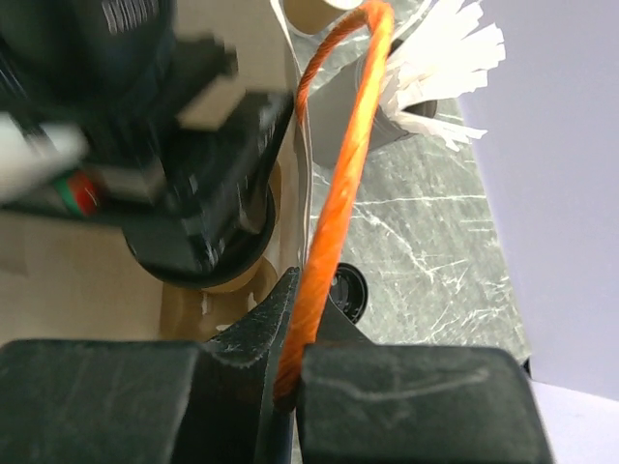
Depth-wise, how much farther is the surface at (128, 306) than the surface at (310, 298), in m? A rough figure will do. About 0.25 m
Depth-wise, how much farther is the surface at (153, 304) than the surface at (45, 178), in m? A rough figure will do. About 0.24 m
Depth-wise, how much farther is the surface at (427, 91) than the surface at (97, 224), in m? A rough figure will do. About 0.25 m
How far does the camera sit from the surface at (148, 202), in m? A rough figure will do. About 0.10 m
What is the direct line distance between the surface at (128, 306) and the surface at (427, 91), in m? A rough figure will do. About 0.33 m
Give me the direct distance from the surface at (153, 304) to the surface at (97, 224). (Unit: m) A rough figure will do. About 0.26 m
